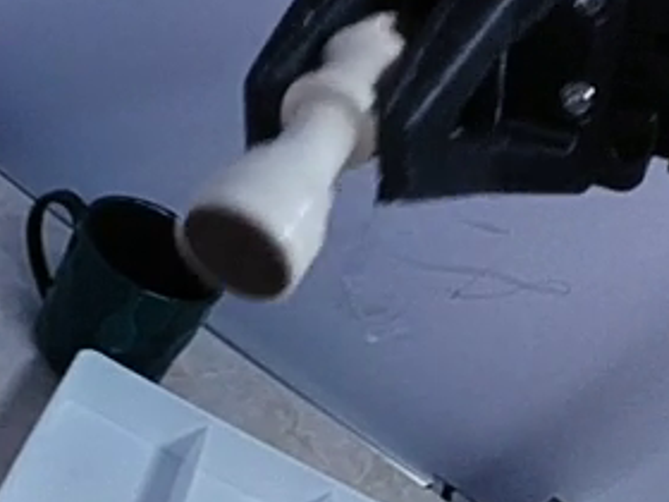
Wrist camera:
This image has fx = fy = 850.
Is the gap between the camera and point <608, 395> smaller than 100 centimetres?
yep
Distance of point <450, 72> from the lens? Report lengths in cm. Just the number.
12.0
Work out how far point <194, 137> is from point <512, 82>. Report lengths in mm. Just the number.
484
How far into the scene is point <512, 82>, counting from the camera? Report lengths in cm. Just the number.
16.0
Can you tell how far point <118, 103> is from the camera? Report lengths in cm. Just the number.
62.6
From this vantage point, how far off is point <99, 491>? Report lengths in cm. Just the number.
40.5
